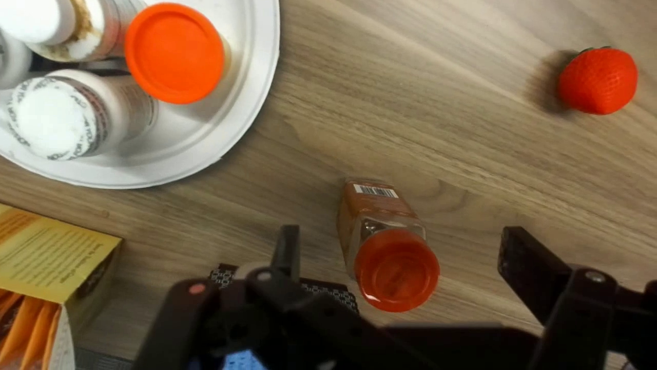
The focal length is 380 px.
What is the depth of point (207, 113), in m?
0.259
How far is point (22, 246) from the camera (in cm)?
24.1
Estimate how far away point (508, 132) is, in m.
0.289
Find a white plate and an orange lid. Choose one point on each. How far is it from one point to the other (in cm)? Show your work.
White plate: pixel (197, 130), depth ≈ 25.9 cm
Orange lid: pixel (174, 45), depth ≈ 20.1 cm
Difference across the image ≈ 3.8 cm
Depth difference = 25.9 − 20.1 = 5.8 cm
Total distance = √(difference across the image² + depth difference²) = √(3.8² + 5.8²) = 6.9 cm
